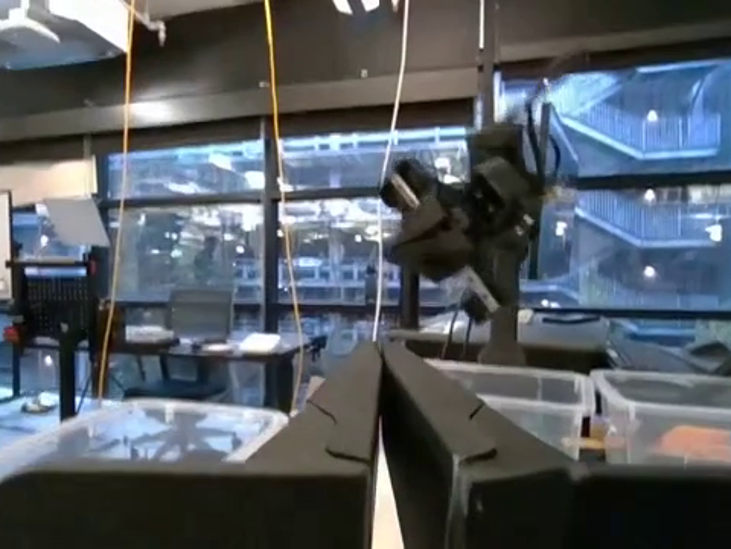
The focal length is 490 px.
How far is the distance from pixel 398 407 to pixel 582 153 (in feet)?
11.46

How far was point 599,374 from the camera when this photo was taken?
2.225ft

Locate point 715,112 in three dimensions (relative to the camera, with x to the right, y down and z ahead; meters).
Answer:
(2.051, -0.957, 3.085)

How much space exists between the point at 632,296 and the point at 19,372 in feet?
14.17

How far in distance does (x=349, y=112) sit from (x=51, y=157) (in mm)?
2394

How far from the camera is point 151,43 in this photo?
3.46 meters

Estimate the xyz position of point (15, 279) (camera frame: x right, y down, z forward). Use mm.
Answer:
(-1729, 26, 2280)

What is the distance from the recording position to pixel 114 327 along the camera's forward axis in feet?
7.35

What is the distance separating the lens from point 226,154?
348.7 cm

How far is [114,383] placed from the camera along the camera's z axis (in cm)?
308.0

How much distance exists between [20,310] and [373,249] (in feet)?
6.88

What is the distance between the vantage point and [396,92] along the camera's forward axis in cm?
316.4

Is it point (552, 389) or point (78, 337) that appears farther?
point (78, 337)

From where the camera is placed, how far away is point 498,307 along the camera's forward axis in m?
0.48

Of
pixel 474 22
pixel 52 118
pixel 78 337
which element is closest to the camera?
pixel 78 337

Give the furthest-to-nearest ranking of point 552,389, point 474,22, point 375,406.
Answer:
point 474,22 → point 552,389 → point 375,406

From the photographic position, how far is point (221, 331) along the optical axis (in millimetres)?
2872

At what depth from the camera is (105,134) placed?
11.858 feet

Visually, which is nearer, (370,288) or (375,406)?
(375,406)

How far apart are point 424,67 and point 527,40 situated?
0.63 metres

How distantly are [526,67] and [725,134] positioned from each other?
3.995ft

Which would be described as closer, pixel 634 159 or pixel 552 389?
pixel 552 389

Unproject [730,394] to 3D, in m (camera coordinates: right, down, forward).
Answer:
(0.449, 0.148, 0.645)
